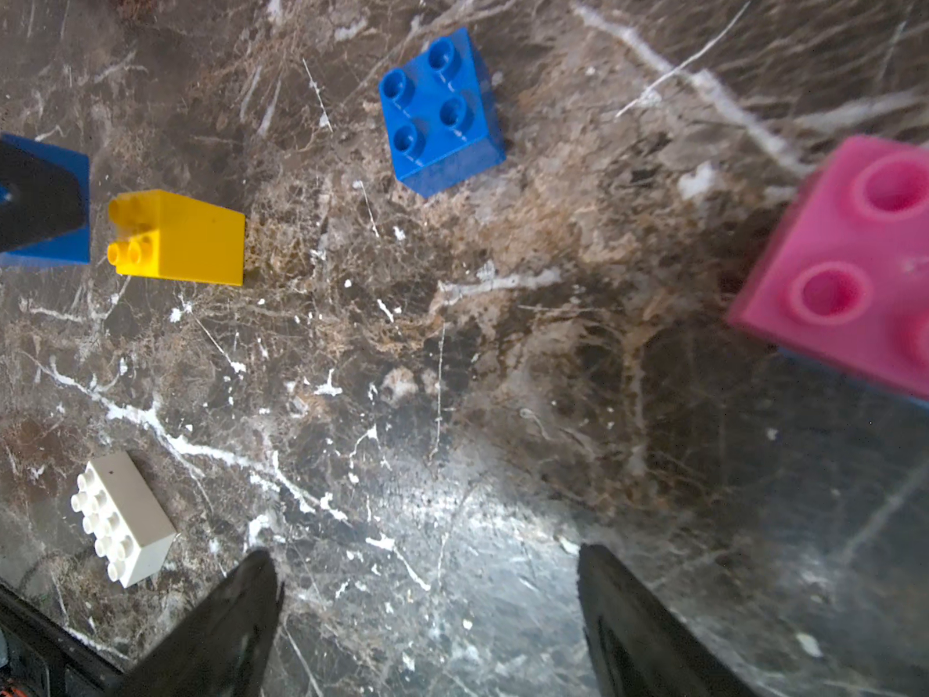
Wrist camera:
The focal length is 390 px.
Question: L/R offset to the pink brick at (865, 288) from the tips in inches? Digits only. Use signs: + is right.
Answer: 2.6

Question: If I want the jaws centered on the small blue brick at (435, 95) vertically in the wrist view, how far up or down do I go in inches? Digits only. Use signs: + is up.
Answer: 3.9

Question: How far ahead, along the approach direction, is the small blue brick at (435, 95) from the gripper fingers in inches? Digits only.
Answer: 2.9

Question: Say whether I should move up or down, in my camera's view, to point at the pink brick at (865, 288).
Answer: up

Question: How far is the pink brick at (865, 288) from where the picture was taken in inches? Digits only.
Answer: 2.4

